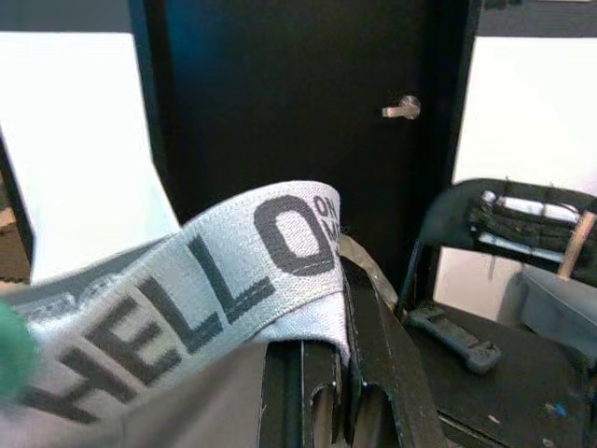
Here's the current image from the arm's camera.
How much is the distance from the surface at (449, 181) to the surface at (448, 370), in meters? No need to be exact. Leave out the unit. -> 0.54
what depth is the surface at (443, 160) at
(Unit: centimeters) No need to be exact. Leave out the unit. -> 107
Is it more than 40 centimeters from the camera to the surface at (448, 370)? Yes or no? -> yes
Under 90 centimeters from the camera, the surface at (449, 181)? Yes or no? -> no
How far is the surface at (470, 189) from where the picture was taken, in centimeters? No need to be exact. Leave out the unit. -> 89
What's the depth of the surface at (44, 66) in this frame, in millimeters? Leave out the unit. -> 872
